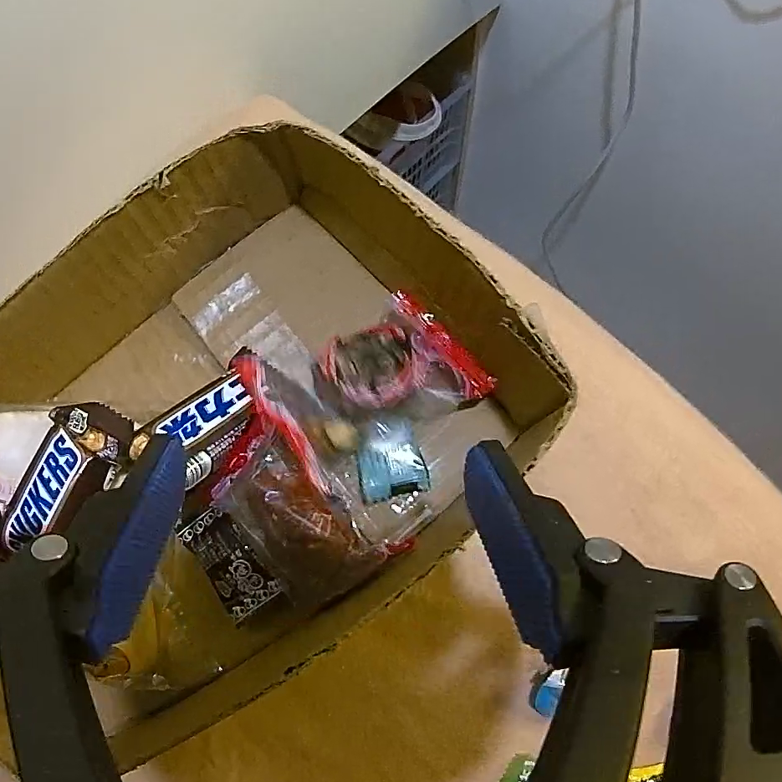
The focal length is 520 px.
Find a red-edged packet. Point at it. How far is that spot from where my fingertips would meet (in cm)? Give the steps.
Where the fingertips would meet: pixel (323, 461), depth ≈ 12.9 cm
Red-edged packet: pixel (403, 361), depth ≈ 17.7 cm
Forward = object depth − fingertip depth = 17.7 − 12.9 = 4.8 cm
Right of the fingertips ≈ 2.8 cm
Down from the fingertips ≈ -2.2 cm
Distance = √(forward² + right² + down²) = √(4.8² + 2.8² + (-2.2)²) = 6.0 cm
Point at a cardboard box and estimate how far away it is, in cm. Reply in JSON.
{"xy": [171, 247], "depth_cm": 22.0}
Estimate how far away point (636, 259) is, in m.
0.618
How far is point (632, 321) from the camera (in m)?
0.710
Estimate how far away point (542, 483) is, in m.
0.186
